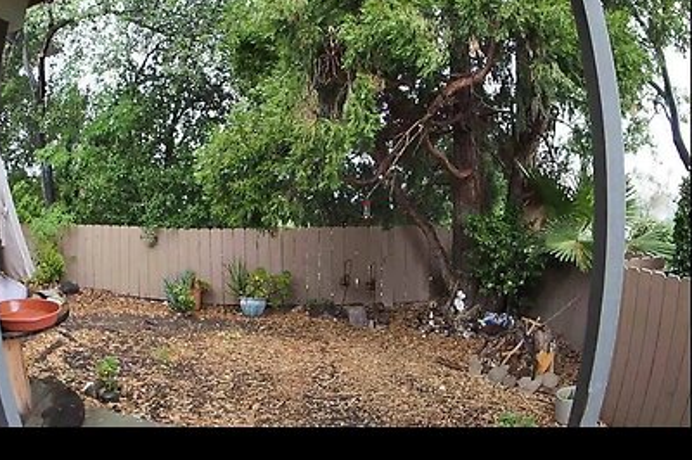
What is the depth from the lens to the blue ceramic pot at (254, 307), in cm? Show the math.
Opposite edges: (239, 305), (266, 305)
Real span across the line of sight ≈ 24.9 cm
Span in the image = 266 - 239 = 27 px
Focal length ≈ 630 px
Distance from the camera = focal length * real span / span in the image = 630 * 24.9 / 27 = 581.0 cm
